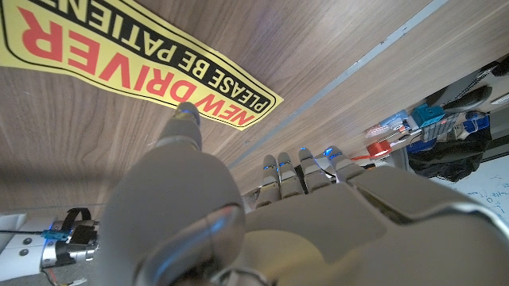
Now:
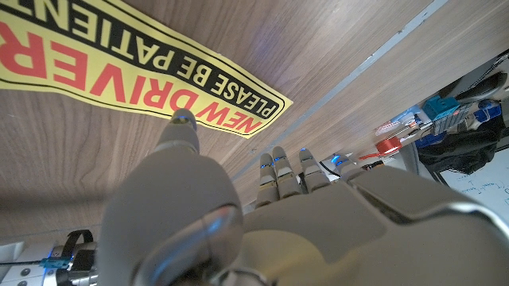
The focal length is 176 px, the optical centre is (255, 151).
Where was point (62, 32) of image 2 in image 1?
[79, 23]
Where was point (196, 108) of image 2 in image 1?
[194, 98]
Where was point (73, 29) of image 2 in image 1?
[89, 21]
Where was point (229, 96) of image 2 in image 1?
[225, 90]
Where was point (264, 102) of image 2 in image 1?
[257, 98]
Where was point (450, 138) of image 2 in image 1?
[439, 146]
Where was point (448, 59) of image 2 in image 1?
[430, 70]
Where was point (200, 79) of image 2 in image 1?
[198, 72]
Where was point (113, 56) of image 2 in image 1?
[122, 46]
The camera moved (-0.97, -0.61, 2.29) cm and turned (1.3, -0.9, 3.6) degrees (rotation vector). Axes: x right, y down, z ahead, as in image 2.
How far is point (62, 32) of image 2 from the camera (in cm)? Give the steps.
In image 1: (79, 23)
Lens distortion: small, but non-square pixels can throw off triangulation
Depth ≈ 12.3 cm
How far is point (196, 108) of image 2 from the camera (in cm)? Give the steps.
In image 1: (194, 98)
Lens distortion: small
Without the rotation = (194, 98) rotated by (-1.3, 0.9, -3.6) degrees = (194, 106)
Parallax in x = 194 − 196 = -2 px, too small to triangulate
Depth ≈ 21.6 cm
